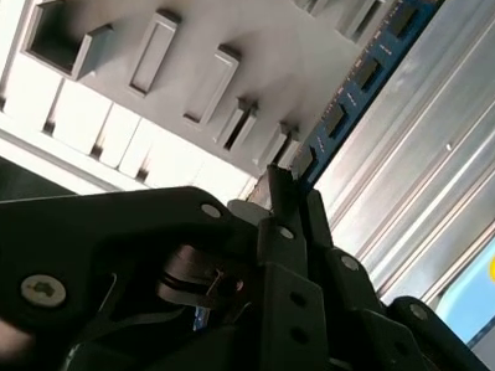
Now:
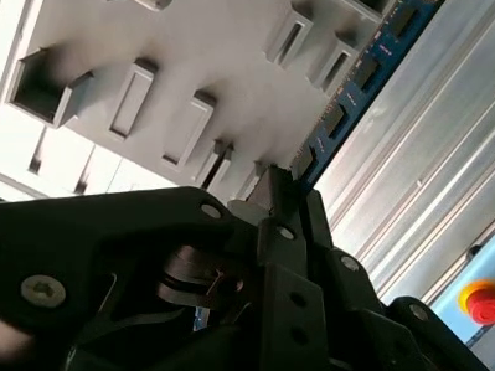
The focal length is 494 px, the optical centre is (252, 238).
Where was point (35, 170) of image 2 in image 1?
[49, 132]
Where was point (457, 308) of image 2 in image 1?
[487, 277]
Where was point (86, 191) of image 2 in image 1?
[101, 158]
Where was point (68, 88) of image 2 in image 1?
[88, 36]
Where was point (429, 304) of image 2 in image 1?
[458, 274]
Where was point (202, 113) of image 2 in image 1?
[227, 68]
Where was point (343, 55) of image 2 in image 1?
[376, 1]
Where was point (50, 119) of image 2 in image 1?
[68, 70]
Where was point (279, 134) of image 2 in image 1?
[306, 92]
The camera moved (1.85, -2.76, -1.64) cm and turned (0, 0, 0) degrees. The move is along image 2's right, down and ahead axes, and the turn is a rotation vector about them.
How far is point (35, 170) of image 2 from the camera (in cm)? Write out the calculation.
Match in image 1: (49, 132)
Lens distortion: small
Without the rotation = (49, 132) rotated by (0, 0, 0) degrees = (49, 132)
Parallax in y = 132 - 170 = -38 px
Pixels from centre = 132 - 238 = -106 px
Depth = (focal length * move down - pixels from centre * move ahead) / parallax = (494 * (-2.76) - (-106) * (-1.64)) / (-38) = (-1363.44 - 173.84) / (-38) = -1537.28 / (-38) = 40.5 cm
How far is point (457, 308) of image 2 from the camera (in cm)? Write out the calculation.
Match in image 1: (487, 277)
Lens distortion: small
Without the rotation = (487, 277) rotated by (0, 0, 0) degrees = (487, 277)
Parallax in y = 277 - 308 = -31 px
Pixels from centre = 277 - 238 = 39 px
Depth = (focal length * move down - pixels from centre * move ahead) / parallax = (494 * (-2.76) - 39 * (-1.64)) / (-31) = (-1363.44 - (-63.96)) / (-31) = -1299.48 / (-31) = 41.9 cm
